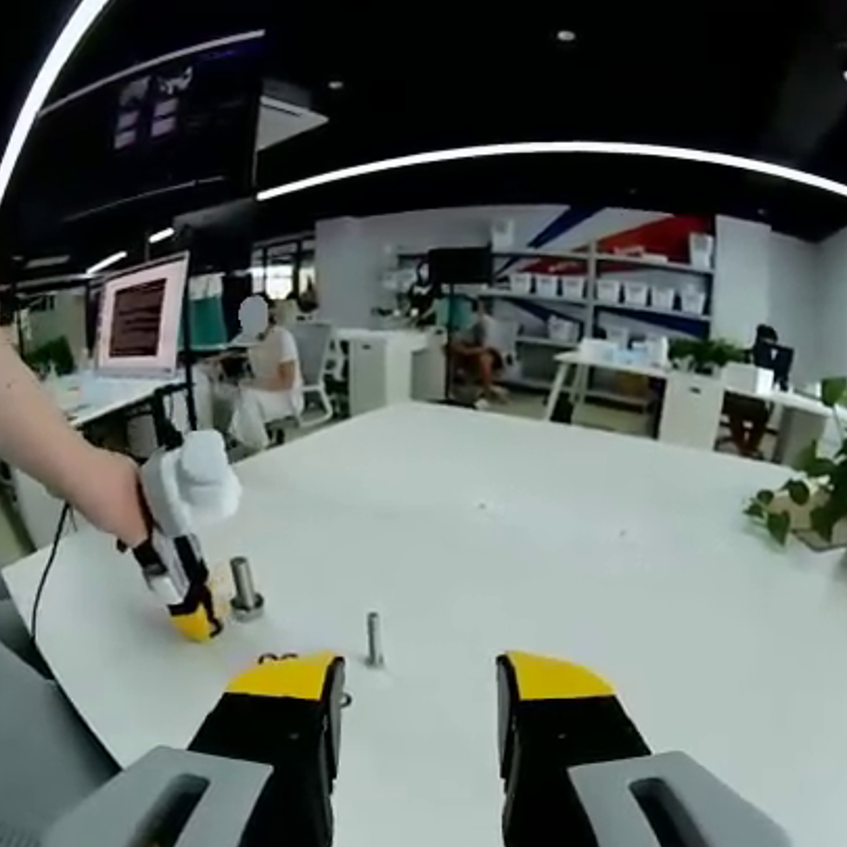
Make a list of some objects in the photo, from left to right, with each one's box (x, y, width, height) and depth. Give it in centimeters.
1. computer monitor: [94, 255, 94, 121]; 76.9 cm
2. silver metal bolt: [230, 556, 34, 65]; 41.6 cm
3. white office chair: [291, 322, 44, 105]; 289.5 cm
4. white desk: [337, 328, 108, 88]; 367.1 cm
5. silver metal bolt: [366, 611, 19, 56]; 36.5 cm
6. white storage bin: [548, 316, 31, 27]; 508.3 cm
7. white storage bin: [596, 278, 25, 25]; 463.3 cm
8. white storage bin: [623, 280, 27, 27]; 446.7 cm
9. green potted plant: [669, 337, 80, 37]; 279.4 cm
10. white storage bin: [680, 289, 27, 25]; 410.0 cm
11. white storage bin: [690, 232, 25, 38]; 385.9 cm

